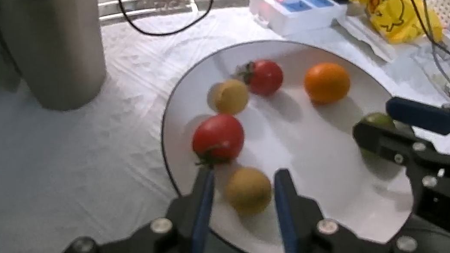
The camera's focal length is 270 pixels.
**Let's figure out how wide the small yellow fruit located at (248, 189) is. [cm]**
~2.5 cm

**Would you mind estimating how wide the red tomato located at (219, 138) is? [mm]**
~31 mm

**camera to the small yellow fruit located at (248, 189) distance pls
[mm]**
~132 mm

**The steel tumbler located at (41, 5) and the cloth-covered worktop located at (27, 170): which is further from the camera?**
the cloth-covered worktop

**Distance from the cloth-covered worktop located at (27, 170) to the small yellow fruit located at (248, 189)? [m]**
~0.155 m

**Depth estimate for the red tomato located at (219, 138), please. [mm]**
~148 mm

